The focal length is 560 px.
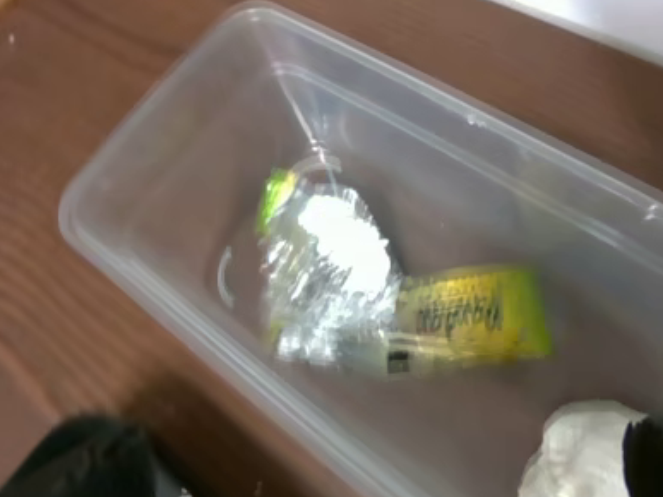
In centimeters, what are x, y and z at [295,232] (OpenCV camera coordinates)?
(-1.7, -0.8, 27.9)

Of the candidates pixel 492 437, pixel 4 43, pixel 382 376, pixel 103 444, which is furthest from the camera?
pixel 4 43

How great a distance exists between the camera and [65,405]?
1.033 feet

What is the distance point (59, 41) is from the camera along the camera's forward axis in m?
0.427

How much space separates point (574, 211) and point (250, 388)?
0.595 feet

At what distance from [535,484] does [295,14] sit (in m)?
0.321

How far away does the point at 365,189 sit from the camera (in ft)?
1.045

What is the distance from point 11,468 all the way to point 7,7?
34.7 centimetres

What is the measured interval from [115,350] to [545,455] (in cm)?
23.1

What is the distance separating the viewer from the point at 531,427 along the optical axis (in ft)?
0.825

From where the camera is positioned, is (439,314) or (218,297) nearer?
(439,314)

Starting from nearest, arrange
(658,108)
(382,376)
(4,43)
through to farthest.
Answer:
(382,376), (658,108), (4,43)

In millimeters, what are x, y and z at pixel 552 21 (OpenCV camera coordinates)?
(140, -144, 340)

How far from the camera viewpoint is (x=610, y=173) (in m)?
0.290

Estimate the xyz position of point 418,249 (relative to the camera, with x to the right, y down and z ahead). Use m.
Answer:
(0.048, 0.000, 0.297)

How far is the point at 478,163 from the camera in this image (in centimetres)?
25.1

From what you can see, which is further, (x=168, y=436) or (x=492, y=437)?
(x=168, y=436)

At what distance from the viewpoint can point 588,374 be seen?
0.253 meters

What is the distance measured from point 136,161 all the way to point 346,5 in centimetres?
19.8

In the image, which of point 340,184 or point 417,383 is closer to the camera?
point 417,383

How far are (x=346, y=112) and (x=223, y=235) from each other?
0.331 ft

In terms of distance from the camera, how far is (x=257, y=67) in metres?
0.288

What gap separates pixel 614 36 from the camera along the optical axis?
0.321 metres
